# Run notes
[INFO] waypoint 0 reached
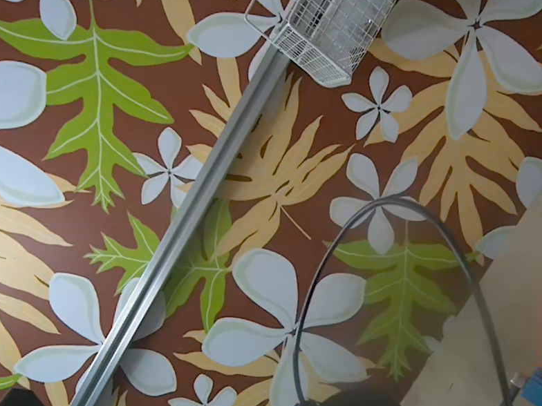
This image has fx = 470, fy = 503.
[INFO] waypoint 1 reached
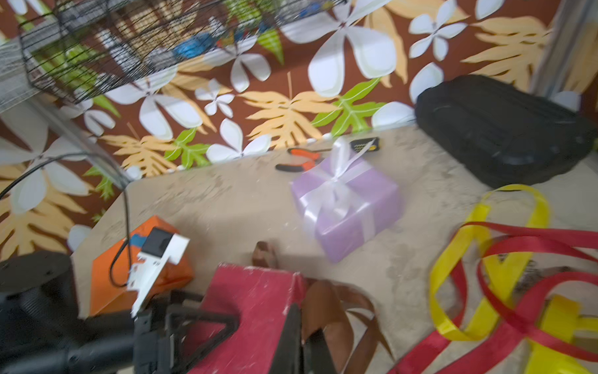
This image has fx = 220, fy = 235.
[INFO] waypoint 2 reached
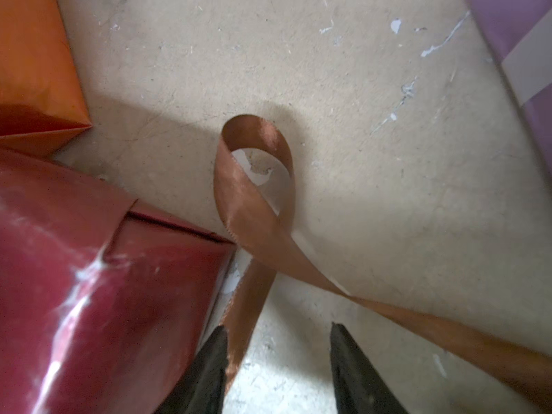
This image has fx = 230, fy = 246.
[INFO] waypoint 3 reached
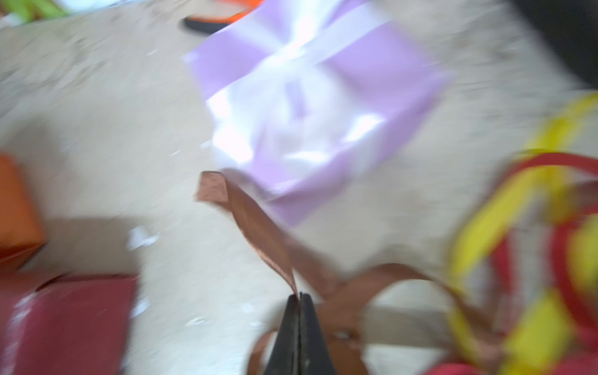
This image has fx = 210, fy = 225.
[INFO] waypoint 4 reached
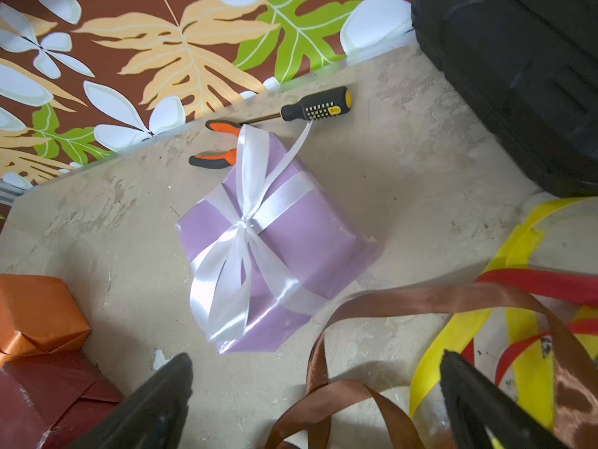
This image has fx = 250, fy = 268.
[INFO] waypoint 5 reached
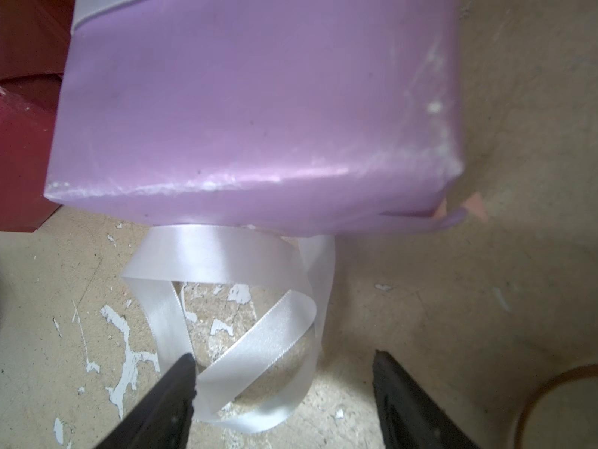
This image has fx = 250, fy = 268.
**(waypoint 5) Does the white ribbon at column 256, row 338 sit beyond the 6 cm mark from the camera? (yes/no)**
yes

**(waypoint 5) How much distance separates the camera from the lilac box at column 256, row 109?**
6.6 cm

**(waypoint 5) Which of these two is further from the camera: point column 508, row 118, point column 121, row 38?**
point column 508, row 118

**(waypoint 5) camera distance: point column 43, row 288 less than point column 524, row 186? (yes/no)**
no

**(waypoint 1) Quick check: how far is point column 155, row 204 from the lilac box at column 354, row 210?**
58.4 cm

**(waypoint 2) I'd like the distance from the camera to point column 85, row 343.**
6.1 cm

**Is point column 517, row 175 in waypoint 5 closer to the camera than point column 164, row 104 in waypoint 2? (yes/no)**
yes

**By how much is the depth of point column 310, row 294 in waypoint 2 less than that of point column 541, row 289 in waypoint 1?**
12.9 cm

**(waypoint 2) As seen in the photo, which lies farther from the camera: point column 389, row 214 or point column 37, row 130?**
point column 37, row 130

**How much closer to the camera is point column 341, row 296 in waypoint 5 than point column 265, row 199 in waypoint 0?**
57.4 cm

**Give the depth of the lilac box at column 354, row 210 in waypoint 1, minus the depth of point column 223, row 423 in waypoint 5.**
17.5 cm

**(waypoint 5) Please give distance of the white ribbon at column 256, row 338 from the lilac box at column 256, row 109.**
11.0 cm

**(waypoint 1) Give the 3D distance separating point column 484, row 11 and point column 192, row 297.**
67.2 cm

